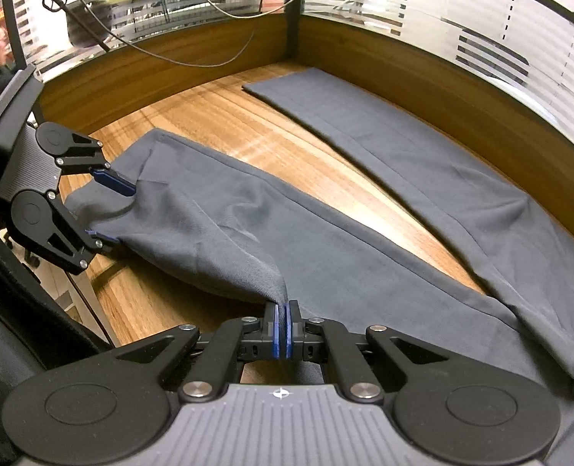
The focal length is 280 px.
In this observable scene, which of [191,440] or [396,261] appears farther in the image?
[396,261]

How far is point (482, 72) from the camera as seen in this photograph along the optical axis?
0.354 meters

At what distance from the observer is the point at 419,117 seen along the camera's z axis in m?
0.487

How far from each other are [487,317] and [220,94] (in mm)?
557

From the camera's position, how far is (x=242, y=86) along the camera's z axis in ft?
1.655

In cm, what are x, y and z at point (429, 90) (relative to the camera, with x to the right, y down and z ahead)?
(26.7, -26.7, 43.4)

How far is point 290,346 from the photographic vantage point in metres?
0.098

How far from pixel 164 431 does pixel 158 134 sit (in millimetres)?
439

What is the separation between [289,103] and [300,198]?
234 mm

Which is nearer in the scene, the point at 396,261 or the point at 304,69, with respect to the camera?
the point at 396,261

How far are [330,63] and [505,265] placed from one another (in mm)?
537

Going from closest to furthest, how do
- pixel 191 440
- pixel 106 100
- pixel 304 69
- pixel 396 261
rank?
1. pixel 191 440
2. pixel 396 261
3. pixel 106 100
4. pixel 304 69

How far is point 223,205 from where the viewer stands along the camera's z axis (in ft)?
1.028

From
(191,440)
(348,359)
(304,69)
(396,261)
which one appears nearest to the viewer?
(191,440)

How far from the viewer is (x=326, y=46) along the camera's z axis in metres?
0.535

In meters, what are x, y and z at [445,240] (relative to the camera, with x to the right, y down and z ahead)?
(0.192, 0.008, 0.307)

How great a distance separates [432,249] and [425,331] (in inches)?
4.17

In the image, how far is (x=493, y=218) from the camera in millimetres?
332

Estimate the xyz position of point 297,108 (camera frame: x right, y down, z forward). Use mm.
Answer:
(20, -216, 458)

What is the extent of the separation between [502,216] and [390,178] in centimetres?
19.0

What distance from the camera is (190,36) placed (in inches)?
16.71

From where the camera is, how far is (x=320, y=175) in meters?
0.367

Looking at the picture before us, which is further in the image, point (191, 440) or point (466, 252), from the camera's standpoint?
point (466, 252)
